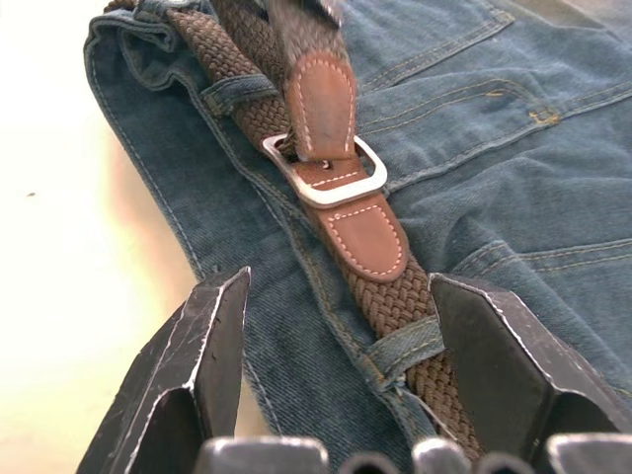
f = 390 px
As for the surface at 175,241 and the surface at 572,227, the farther away is the surface at 572,227.
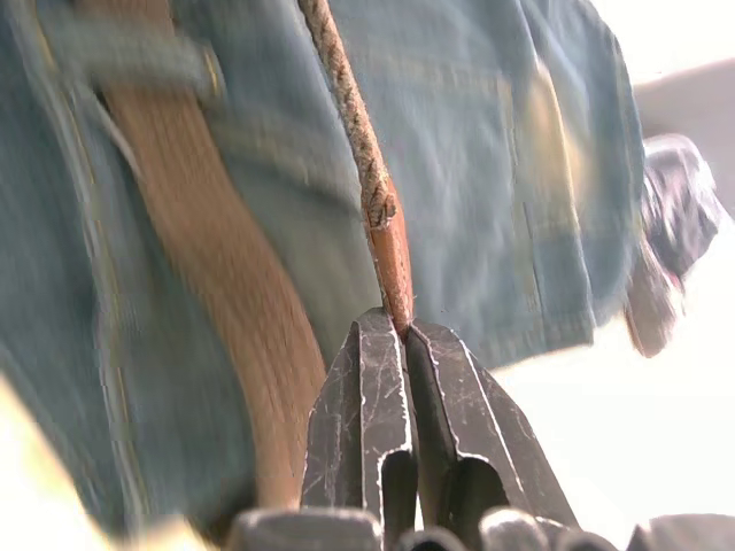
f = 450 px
As for the surface at 306,150 and the surface at 394,239, the farther away is the surface at 306,150.
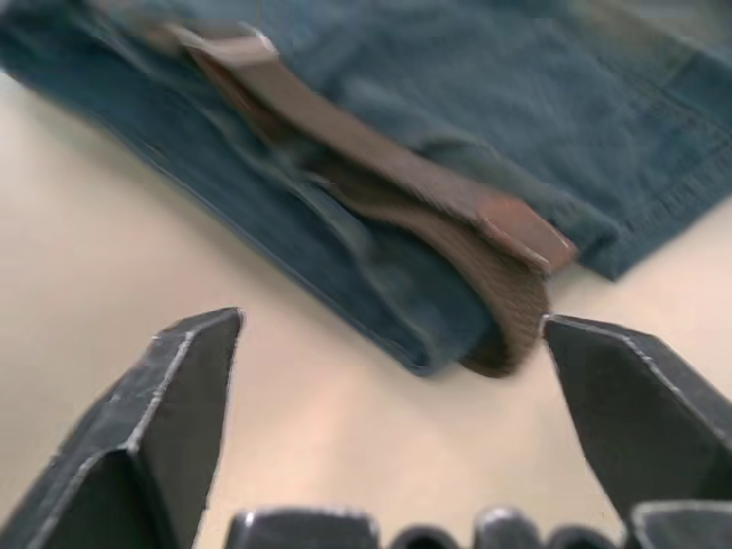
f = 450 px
As for the surface at 207,276 and the surface at 421,435, the farther away is the surface at 207,276.
